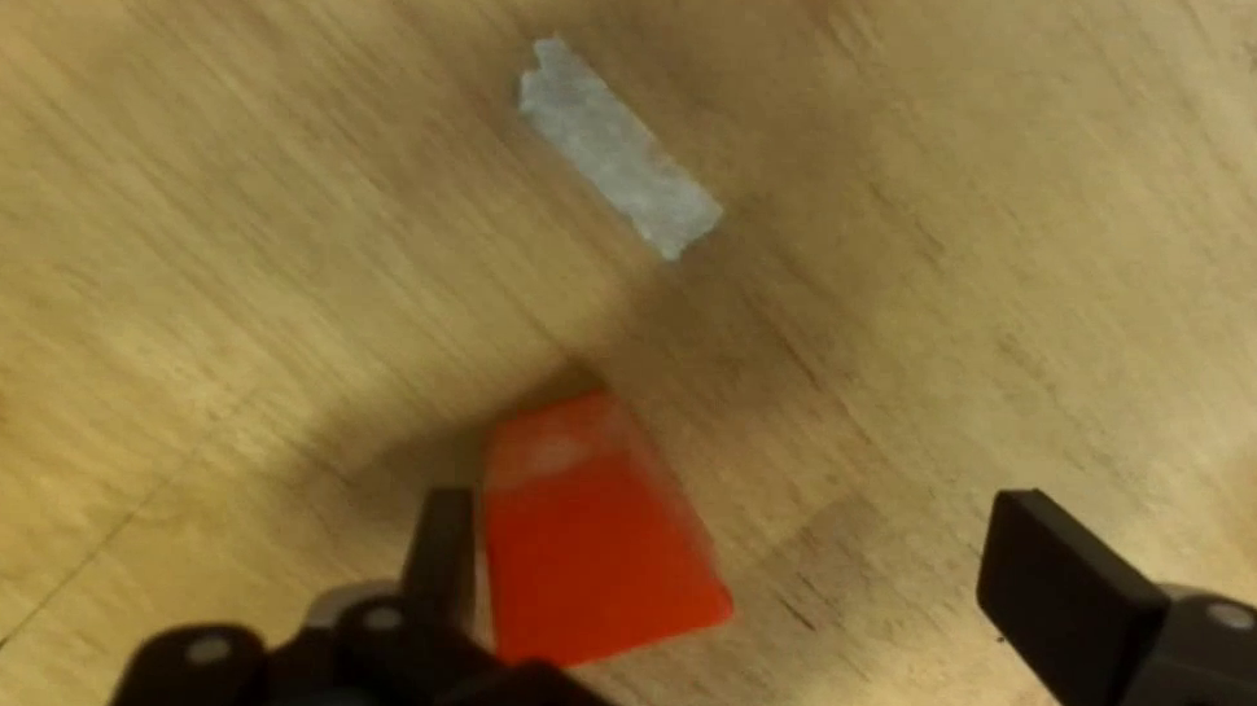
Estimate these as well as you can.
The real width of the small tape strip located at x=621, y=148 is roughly 1.4 centimeters.
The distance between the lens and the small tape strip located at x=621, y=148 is 16.4 centimeters.
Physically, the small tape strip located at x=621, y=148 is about 4.1 centimeters in length.
